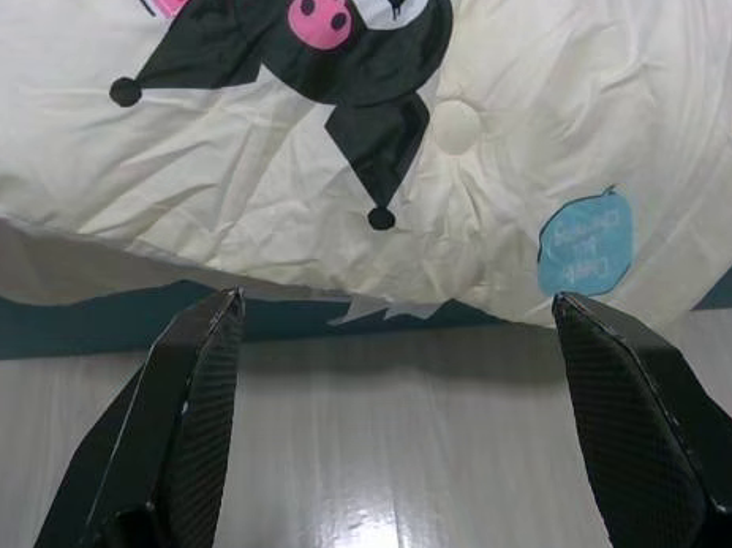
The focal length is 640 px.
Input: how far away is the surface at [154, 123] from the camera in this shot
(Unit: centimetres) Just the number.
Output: 38.5
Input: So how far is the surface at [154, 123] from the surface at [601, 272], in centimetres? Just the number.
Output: 32.3
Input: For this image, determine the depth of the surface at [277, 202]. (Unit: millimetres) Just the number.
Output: 411
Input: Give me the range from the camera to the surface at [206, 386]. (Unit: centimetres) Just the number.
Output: 9.0
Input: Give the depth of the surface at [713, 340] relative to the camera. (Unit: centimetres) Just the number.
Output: 81.6
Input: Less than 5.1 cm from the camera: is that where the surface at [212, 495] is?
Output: No.
